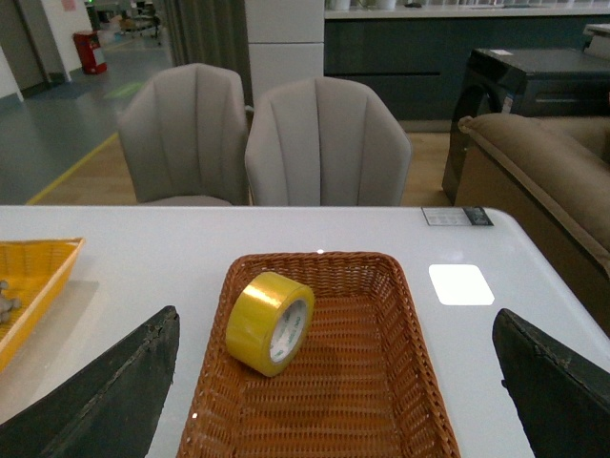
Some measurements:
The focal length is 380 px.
Operator: Estimate how far the surface at 380,352 lies from the surface at 130,399 in the physical scene. Use meters.
Robot: 0.454 m.
Operator: Judging from the image, how far is the surface at 280,240 from the surface at 215,70, in meters?
Robot: 0.767 m.
Operator: Checking: how far is the surface at 231,105 from the surface at 264,154, in meters?
Robot: 0.289 m.
Operator: Please report the distance between the lens and the surface at 380,352. Use meters.
Robot: 0.492 m.
Operator: Give me the range from the camera to the surface at 231,105. Use meters.
Robot: 1.203 m.
